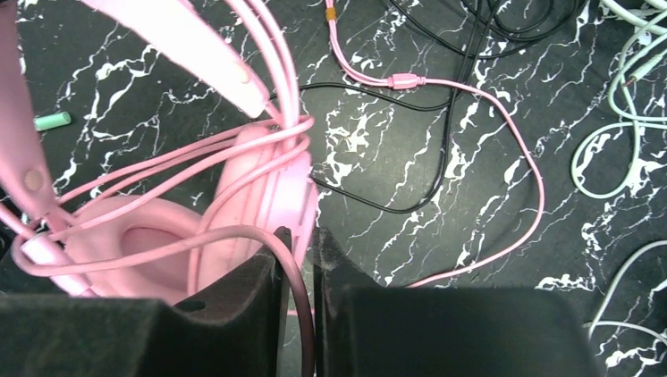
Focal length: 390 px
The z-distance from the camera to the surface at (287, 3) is 38.8 cm.
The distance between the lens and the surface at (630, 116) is 38.7 cm.
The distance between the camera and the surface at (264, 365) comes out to 8.3 cm.
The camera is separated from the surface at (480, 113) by 39.8 cm.
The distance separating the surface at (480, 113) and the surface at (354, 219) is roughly 16.8 cm.
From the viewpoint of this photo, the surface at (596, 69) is 39.8 cm away.
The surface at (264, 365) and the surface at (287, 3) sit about 38.1 cm from each other.
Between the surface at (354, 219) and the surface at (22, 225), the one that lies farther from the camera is the surface at (354, 219).
